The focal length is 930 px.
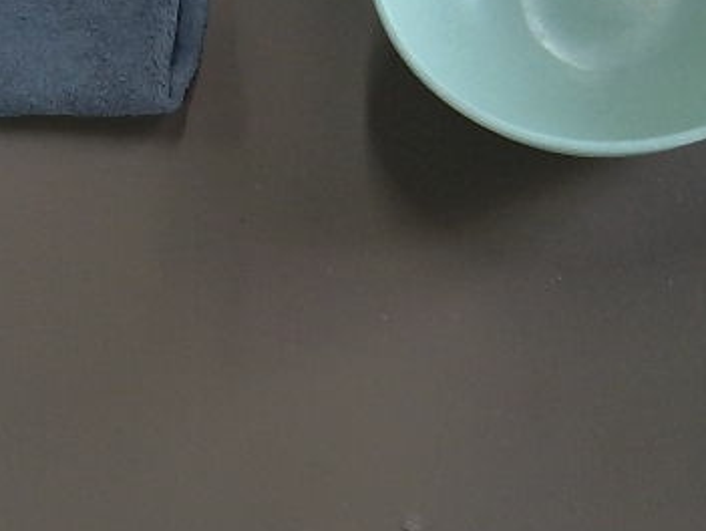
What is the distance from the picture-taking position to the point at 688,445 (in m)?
0.283

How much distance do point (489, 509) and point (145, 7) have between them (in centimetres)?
20.7

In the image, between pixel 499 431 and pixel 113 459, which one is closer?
pixel 499 431

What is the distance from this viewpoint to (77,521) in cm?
32.1

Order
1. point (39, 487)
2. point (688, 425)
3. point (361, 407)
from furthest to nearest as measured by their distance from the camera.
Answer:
point (39, 487)
point (361, 407)
point (688, 425)

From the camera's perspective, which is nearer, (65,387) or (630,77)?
(630,77)

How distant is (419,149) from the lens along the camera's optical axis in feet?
1.026

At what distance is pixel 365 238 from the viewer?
0.313 meters

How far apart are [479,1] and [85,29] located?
142 mm

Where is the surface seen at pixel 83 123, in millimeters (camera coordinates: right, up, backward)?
(-101, 53, -342)

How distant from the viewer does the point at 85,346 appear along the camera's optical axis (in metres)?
0.330

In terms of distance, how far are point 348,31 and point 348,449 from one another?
0.142m

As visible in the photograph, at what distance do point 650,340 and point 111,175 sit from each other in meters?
0.193

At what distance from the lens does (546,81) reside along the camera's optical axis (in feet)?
0.962

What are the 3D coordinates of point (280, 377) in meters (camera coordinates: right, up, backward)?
(-0.025, -0.038, -0.313)

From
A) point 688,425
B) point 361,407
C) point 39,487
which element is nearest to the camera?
point 688,425

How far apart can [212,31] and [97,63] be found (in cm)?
4.3

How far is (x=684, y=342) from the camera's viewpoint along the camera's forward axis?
0.287 metres

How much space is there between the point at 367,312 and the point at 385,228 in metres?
0.029

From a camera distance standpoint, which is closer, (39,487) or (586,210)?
(586,210)

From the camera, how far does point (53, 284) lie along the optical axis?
336 mm

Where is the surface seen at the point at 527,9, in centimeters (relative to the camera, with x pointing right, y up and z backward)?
(5.5, 8.1, -30.2)

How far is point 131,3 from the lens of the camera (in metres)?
0.331
